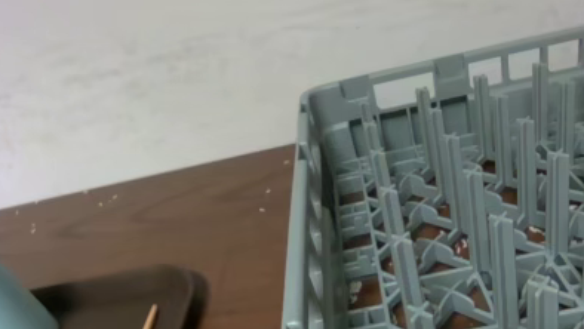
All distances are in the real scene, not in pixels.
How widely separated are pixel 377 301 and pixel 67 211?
450 mm

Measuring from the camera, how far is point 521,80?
45.0cm

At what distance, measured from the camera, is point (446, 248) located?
12.89 inches

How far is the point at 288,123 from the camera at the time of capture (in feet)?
1.999

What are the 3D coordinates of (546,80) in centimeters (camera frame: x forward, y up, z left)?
(40.6, 7.5, -22.5)

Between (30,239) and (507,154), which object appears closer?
(507,154)

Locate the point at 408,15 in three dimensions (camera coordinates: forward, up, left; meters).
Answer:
(0.544, 0.168, -0.133)

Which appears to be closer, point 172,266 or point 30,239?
point 172,266

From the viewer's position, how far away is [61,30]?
1.911ft

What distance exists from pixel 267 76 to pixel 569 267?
1.314 ft

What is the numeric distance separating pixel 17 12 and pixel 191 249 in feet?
1.119

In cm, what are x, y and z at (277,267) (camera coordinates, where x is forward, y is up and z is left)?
(40.1, -8.6, 1.1)

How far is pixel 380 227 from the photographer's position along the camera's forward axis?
39.4cm

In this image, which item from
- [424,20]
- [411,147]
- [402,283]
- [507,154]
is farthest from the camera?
[424,20]

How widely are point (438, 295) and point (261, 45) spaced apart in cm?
37.6

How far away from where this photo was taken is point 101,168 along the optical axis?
654mm

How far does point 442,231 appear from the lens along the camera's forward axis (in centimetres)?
36.9

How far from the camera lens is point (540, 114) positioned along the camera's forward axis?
1.367 ft

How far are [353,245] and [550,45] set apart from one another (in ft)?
0.894

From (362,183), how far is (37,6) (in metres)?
0.410

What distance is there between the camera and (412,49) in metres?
0.559

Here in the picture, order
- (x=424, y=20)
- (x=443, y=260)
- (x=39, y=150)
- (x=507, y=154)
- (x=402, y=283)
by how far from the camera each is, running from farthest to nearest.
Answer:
(x=39, y=150) → (x=424, y=20) → (x=507, y=154) → (x=443, y=260) → (x=402, y=283)

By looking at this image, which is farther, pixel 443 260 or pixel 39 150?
pixel 39 150
